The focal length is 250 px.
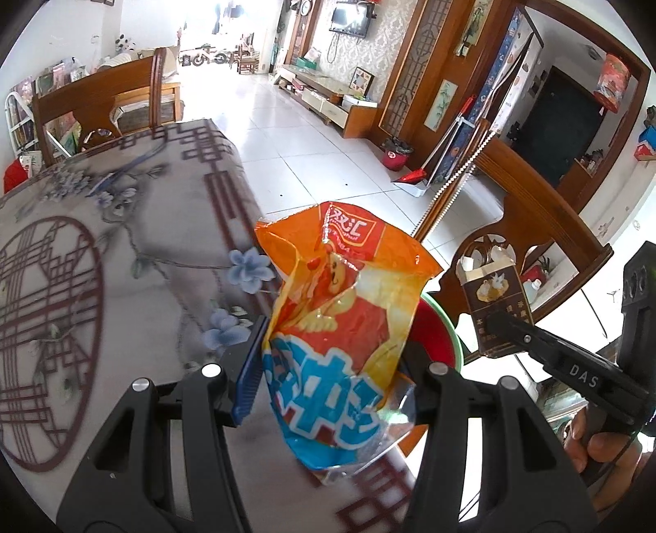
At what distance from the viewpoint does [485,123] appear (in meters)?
0.385

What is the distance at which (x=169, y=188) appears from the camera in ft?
1.121

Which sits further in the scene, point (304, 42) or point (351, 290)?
point (304, 42)

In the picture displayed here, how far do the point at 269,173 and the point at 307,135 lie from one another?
2.616 feet

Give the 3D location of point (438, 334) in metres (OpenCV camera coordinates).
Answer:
(0.208, 0.144, 0.422)

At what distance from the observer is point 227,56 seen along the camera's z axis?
3.485 m

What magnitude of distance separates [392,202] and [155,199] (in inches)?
65.58

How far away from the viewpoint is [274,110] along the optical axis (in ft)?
8.080

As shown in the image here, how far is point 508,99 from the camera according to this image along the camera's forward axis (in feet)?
5.699

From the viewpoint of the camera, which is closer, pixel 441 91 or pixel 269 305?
pixel 269 305

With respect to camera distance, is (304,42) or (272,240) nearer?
(272,240)

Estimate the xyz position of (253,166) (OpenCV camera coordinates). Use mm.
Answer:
(-525, -653, 1678)

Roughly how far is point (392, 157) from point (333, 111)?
866mm

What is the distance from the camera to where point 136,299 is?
0.225 m

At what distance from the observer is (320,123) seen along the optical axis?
2.433 metres

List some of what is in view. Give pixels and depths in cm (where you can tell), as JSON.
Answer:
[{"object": "table", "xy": [103, 267]}, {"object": "pack", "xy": [494, 304], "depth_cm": 15.9}]

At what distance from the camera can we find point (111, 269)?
0.768 feet

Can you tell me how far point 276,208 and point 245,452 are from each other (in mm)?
1382
